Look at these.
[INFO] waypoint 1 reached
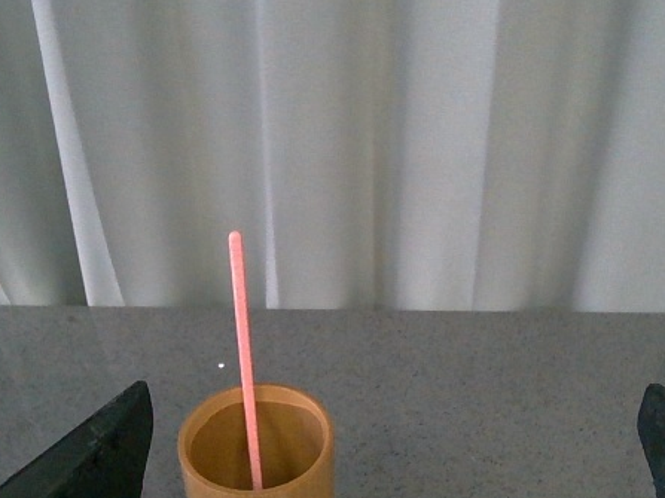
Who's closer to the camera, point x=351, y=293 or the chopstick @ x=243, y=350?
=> The chopstick @ x=243, y=350, it seems.
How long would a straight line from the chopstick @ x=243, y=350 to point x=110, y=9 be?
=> Straight line: 33.8 centimetres.
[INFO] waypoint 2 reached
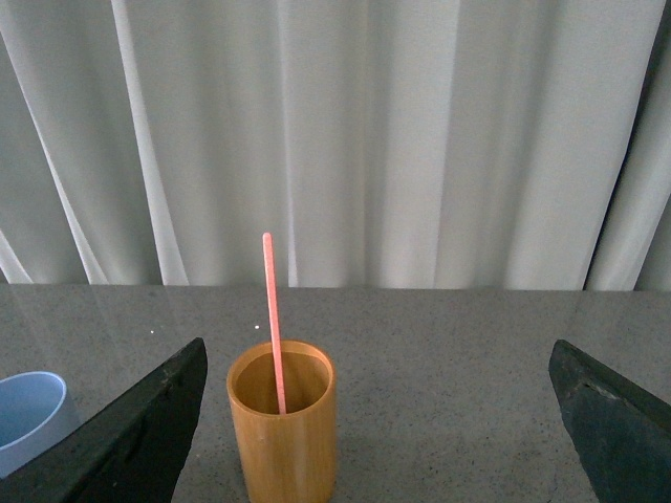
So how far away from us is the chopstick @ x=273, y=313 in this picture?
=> It's roughly 33.4 centimetres from the lens.
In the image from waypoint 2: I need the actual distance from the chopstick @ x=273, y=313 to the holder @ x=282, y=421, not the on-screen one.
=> I'd say 8.5 centimetres.
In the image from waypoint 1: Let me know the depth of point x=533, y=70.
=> It's about 51.6 centimetres away.
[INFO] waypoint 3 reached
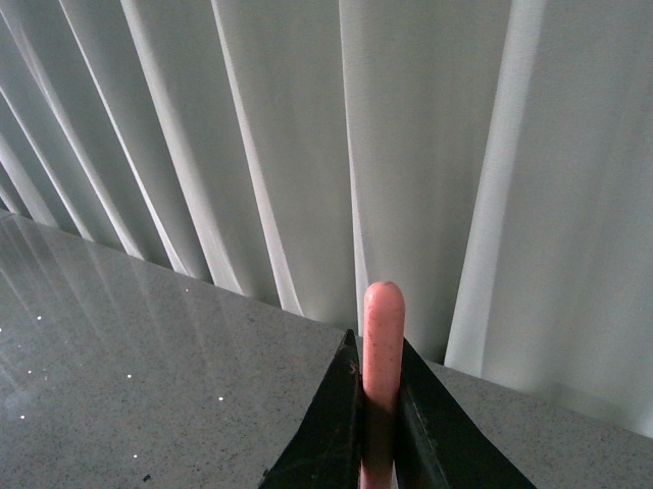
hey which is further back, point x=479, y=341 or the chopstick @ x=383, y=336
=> Point x=479, y=341.
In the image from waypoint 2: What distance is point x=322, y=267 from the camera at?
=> Its depth is about 63.7 centimetres.
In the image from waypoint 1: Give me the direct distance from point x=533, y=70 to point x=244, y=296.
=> About 34.0 centimetres, straight-line.
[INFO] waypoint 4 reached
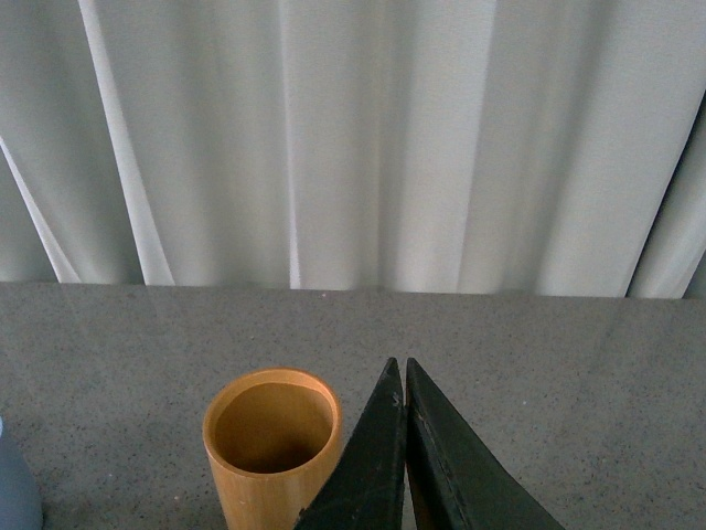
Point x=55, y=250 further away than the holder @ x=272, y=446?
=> Yes.
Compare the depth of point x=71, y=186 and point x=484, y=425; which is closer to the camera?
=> Point x=484, y=425 sits closer.
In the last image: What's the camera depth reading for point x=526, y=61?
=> 43.3 centimetres.
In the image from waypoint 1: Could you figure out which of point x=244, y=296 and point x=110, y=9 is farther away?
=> Point x=110, y=9 is further.
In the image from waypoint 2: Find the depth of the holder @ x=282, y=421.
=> Roughly 28.1 centimetres.
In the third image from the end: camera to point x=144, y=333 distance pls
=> Roughly 56.3 centimetres from the viewpoint.
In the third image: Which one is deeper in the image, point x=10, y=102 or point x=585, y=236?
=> The farther one is point x=10, y=102.
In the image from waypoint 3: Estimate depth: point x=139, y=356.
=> It's about 58.1 centimetres away.
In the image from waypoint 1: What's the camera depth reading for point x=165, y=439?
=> 48.2 centimetres from the camera.
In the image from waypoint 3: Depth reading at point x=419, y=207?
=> I'd say 42.1 centimetres.
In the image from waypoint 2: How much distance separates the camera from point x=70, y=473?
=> It's about 6.0 centimetres away.
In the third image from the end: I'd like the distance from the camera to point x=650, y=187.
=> Roughly 54.4 centimetres.
